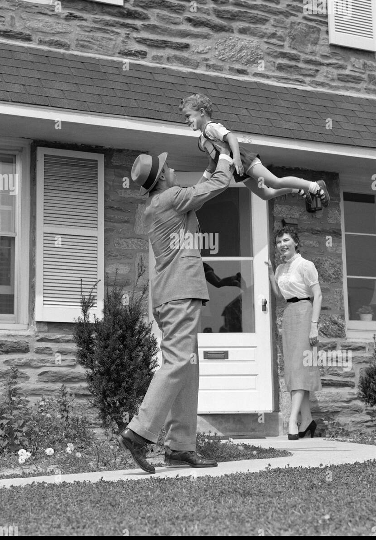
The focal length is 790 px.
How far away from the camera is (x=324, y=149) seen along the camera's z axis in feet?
26.2

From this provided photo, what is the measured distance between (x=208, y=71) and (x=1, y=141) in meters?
2.37

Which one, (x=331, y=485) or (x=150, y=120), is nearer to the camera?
(x=331, y=485)

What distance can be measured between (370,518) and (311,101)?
607cm

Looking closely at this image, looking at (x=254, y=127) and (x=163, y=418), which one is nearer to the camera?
(x=163, y=418)

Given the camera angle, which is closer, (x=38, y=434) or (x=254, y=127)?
(x=38, y=434)

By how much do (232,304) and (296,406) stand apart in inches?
51.4

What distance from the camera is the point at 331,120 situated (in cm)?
827

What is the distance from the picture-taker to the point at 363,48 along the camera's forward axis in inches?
363

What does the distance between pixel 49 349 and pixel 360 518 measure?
4.49 meters

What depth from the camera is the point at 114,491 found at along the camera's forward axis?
12.9 feet

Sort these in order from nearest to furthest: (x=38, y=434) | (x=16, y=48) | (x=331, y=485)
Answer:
(x=331, y=485), (x=38, y=434), (x=16, y=48)

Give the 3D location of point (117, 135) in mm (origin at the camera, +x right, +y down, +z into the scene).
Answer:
(-665, -1264, 7400)

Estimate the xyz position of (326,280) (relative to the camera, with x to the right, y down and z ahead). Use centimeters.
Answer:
(148, 11, 843)

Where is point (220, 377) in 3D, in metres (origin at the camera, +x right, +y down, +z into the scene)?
(0.32, 1.06, 7.77)

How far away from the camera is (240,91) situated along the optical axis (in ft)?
26.8

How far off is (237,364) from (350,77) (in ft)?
12.0

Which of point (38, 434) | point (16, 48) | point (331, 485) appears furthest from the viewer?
point (16, 48)

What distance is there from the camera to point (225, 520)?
125 inches

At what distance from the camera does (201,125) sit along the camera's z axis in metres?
5.44

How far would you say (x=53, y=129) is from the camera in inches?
286

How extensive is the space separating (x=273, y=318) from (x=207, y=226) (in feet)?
3.81

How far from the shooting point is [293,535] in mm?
2922
